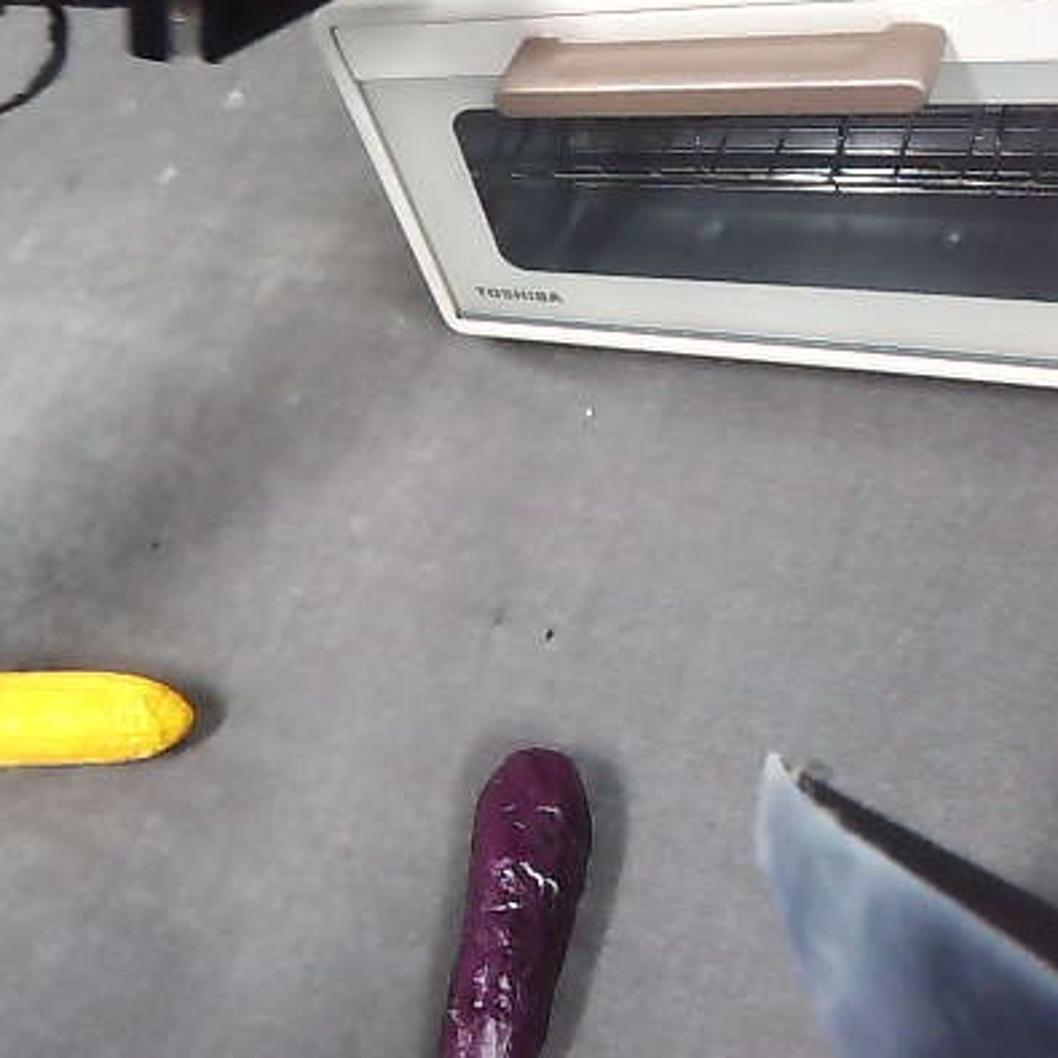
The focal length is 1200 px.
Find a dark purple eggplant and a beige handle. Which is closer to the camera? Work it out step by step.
Dark purple eggplant: at (534, 812), depth ≈ 42.3 cm
Beige handle: at (879, 70), depth ≈ 34.1 cm
Compare the depths: 34.1 < 42.3
Closer: beige handle
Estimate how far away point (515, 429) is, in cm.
56.3
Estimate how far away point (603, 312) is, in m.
0.52
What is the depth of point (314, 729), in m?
0.52
